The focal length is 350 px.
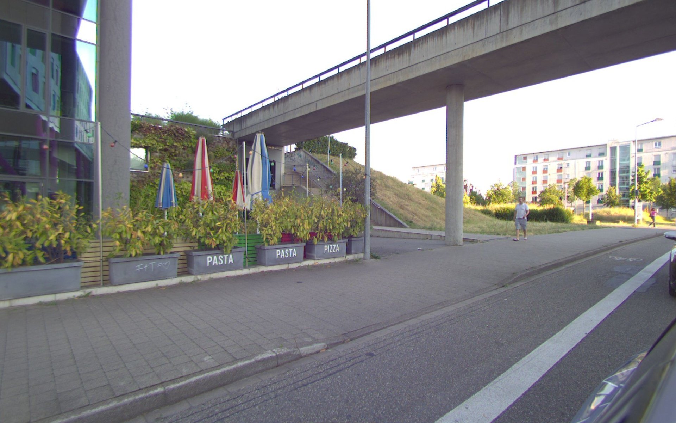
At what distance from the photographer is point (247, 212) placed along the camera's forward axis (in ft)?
23.9

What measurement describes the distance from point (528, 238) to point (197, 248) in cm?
1311

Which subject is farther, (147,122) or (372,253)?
(147,122)

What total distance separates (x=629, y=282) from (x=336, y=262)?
5.91 m

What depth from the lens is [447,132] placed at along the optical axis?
41.1 feet

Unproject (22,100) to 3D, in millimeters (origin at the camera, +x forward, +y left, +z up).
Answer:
(11235, 10000, 3289)

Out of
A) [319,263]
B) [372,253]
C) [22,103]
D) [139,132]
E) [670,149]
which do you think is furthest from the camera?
[670,149]

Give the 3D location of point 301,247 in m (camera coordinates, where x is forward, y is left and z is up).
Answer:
(7.80, 0.71, -0.86)

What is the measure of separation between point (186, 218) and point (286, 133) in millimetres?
14715

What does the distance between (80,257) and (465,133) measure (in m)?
11.7

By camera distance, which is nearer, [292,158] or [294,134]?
[294,134]

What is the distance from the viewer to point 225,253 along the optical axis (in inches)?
262

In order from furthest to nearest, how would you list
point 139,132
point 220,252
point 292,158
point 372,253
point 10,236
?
point 292,158 > point 139,132 > point 372,253 > point 220,252 > point 10,236

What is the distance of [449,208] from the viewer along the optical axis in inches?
491

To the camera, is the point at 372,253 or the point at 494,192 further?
the point at 494,192

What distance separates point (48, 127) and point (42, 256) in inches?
364

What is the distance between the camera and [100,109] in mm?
7322

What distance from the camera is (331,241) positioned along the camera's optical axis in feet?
27.3

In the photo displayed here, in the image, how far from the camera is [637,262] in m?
9.42

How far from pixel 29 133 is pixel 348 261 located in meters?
11.2

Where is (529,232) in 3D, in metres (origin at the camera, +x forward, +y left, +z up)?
(17.13, -9.59, -1.18)

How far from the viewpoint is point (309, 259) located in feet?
26.3

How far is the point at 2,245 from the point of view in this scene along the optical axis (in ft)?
15.3
